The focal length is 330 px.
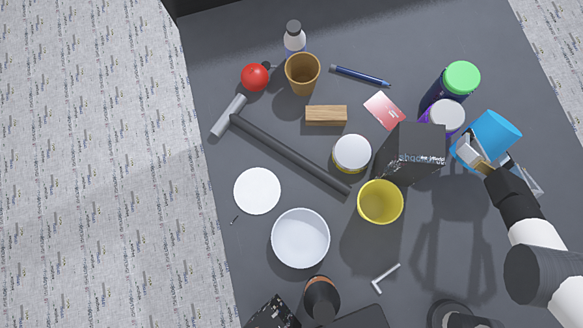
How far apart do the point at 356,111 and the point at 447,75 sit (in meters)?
0.206

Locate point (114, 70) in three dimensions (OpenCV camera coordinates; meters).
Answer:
(-0.952, -0.501, 1.767)

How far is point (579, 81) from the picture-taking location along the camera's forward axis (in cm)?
160.3

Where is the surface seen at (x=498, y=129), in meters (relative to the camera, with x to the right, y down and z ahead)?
(0.351, -0.058, 0.557)

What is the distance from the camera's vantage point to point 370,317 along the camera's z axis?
2.108 feet

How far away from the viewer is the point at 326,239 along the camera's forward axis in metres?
0.668

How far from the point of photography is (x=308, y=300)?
20.22 inches

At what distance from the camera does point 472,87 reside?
0.597 meters

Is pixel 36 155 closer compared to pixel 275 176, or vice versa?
pixel 275 176

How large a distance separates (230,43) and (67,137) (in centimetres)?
133.8

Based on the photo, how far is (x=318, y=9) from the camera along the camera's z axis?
82.1cm

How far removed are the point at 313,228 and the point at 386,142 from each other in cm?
23.1

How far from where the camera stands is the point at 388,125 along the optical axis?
0.739 meters

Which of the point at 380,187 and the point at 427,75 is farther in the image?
the point at 427,75

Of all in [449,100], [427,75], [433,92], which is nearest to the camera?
[449,100]

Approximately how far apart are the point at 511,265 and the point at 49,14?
7.930 feet

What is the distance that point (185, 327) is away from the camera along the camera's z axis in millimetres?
1446

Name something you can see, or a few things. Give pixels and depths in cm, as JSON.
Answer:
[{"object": "box", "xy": [411, 153], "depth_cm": 51.5}, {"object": "can", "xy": [352, 153], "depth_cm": 69.4}, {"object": "mug", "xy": [490, 136], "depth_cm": 56.6}, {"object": "bottle", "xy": [321, 299], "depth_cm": 46.7}]
